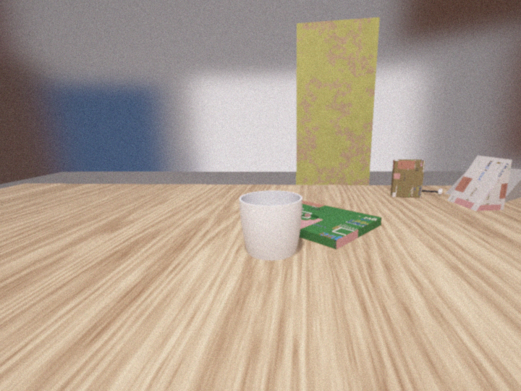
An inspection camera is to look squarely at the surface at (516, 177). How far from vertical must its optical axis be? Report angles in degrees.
29
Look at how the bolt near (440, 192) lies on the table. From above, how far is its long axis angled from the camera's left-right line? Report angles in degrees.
30
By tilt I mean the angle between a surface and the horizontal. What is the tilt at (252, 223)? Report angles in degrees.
87
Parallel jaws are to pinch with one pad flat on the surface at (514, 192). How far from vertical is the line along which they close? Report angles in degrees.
89
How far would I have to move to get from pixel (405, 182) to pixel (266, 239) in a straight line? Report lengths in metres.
0.32
